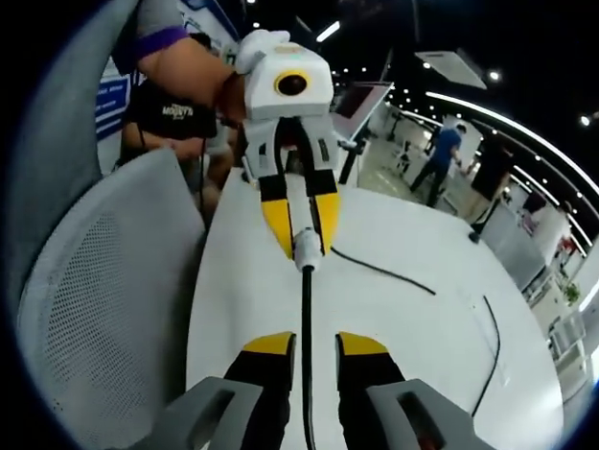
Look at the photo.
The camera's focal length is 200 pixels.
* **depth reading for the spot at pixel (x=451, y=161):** 103.3 inches
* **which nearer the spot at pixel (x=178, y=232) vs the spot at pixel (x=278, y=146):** The spot at pixel (x=278, y=146)
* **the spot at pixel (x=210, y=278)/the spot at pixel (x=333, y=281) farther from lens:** The spot at pixel (x=333, y=281)
